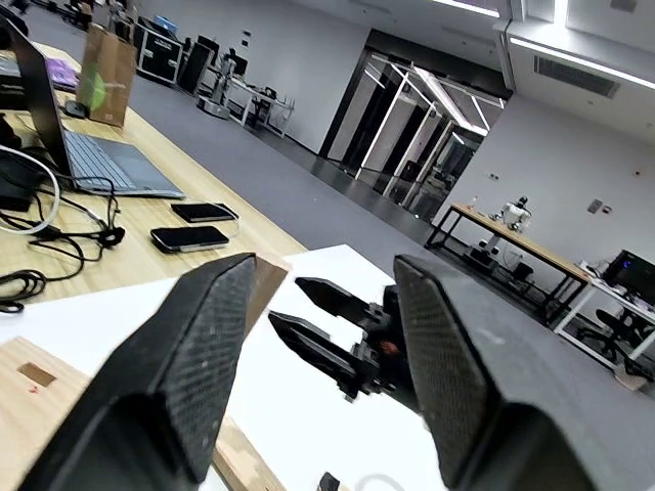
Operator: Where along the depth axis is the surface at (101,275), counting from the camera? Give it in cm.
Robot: 49.6 cm
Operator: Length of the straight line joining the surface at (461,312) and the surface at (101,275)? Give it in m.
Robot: 0.579 m
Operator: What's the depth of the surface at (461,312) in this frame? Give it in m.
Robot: 0.064 m
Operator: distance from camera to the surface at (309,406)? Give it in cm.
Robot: 44.6 cm
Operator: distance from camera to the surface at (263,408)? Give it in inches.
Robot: 16.2 in
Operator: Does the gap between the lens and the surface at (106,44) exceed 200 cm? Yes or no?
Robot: no
